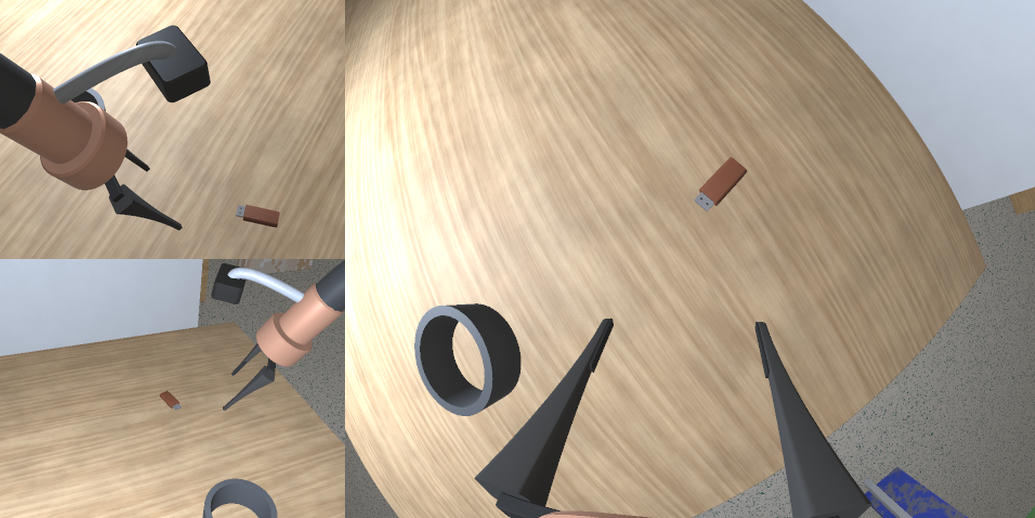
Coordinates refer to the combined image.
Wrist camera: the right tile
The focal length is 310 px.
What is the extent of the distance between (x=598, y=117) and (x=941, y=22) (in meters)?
0.567

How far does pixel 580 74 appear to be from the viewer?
260mm

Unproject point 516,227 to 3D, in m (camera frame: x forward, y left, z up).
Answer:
(0.245, 0.155, 0.027)

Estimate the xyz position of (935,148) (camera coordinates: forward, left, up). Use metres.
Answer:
(0.471, -0.508, 0.225)

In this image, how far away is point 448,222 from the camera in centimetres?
24.3

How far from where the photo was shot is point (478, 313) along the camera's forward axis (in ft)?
0.681

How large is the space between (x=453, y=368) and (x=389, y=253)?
0.160m

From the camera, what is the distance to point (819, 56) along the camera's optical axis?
0.271 meters

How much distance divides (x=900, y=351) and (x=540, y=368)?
1.104 feet

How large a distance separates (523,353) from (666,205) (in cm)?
18.1

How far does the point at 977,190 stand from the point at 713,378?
24.63 inches

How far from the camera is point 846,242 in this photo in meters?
0.253

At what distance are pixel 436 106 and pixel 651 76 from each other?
27.1 centimetres

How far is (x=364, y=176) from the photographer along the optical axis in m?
0.243

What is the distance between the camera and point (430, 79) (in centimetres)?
25.6

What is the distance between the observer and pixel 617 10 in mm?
269

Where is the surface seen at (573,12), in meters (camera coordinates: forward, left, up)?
(0.268, 0.145, 0.291)

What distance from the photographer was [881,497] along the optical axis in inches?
34.65
